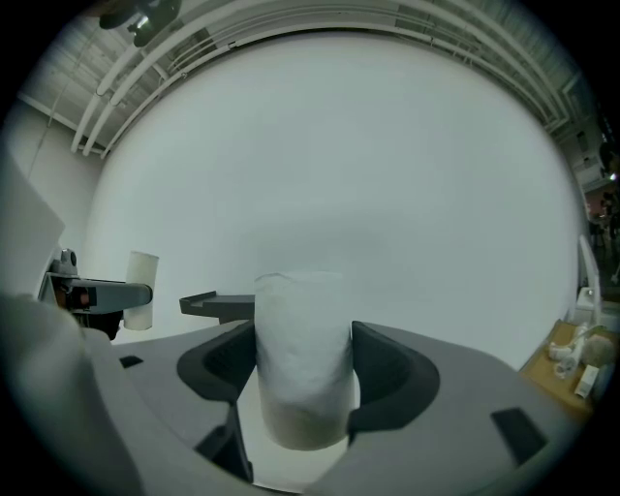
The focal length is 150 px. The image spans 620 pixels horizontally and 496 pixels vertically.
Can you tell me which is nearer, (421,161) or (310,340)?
(310,340)

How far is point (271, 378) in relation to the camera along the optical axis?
70 mm

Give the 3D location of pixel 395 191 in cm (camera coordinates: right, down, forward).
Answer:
(15.0, -9.8, 22.3)

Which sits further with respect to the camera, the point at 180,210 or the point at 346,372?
the point at 180,210

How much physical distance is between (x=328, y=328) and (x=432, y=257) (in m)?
0.243

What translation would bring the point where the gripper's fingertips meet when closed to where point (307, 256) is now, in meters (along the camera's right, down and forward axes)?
(0.004, -0.039, 0.129)

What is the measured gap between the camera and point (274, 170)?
9.97 inches

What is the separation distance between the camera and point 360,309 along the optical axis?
220 millimetres

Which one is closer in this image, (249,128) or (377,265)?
(377,265)

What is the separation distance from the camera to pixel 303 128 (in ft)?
0.834

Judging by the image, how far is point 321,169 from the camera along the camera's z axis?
242mm

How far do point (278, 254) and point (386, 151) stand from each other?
0.277 metres

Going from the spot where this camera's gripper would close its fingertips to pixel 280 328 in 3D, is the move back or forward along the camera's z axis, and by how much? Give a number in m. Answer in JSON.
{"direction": "back", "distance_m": 0.031}

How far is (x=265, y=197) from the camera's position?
0.824 feet

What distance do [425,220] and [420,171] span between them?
0.096m

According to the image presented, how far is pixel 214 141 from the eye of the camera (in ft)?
0.933

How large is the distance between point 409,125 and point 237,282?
1.585ft

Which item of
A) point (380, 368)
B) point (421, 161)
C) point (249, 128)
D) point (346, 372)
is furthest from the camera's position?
point (249, 128)

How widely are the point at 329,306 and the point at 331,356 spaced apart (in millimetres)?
30

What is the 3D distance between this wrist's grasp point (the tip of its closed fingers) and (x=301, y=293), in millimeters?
38

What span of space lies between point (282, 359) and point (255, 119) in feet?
1.443

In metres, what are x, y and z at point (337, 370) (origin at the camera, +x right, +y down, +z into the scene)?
(0.017, 0.074, 0.072)

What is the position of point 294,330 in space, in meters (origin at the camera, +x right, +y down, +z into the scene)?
(-0.008, 0.046, 0.075)

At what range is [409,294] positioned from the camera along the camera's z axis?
21.1 cm

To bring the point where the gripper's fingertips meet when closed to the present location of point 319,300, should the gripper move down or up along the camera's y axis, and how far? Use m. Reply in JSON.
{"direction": "up", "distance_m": 0.023}

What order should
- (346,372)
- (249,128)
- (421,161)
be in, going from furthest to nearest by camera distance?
1. (249,128)
2. (421,161)
3. (346,372)

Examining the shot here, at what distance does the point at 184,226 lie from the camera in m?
0.275
